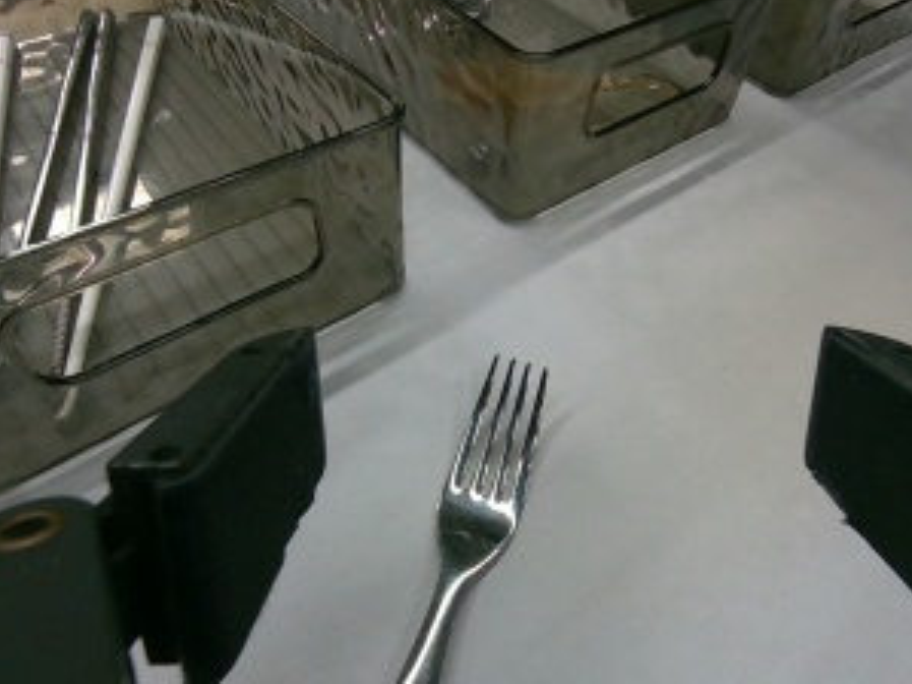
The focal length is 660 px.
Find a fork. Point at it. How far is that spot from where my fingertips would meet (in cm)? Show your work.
Where the fingertips would meet: at (575, 356), depth ≈ 11.2 cm
Fork: at (486, 487), depth ≈ 20.1 cm
Forward = object depth - fingertip depth = 20.1 - 11.2 = 8.9 cm
Right of the fingertips ≈ -1.8 cm
Down from the fingertips ≈ 4.5 cm
Total distance = √(forward² + right² + down²) = √(8.9² + (-1.8)² + 4.5²) = 10.1 cm
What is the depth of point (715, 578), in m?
0.188
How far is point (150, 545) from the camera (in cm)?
6.4
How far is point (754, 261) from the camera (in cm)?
27.6
